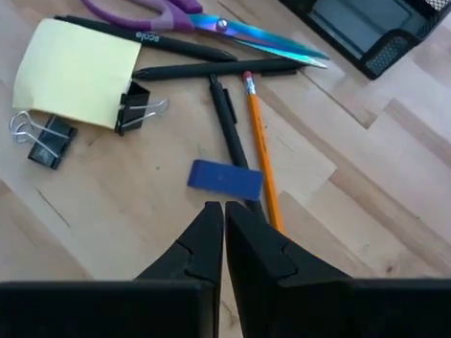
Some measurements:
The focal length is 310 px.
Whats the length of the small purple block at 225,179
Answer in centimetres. 5.1
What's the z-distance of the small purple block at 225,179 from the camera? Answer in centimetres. 21.5
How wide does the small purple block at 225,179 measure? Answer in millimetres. 21
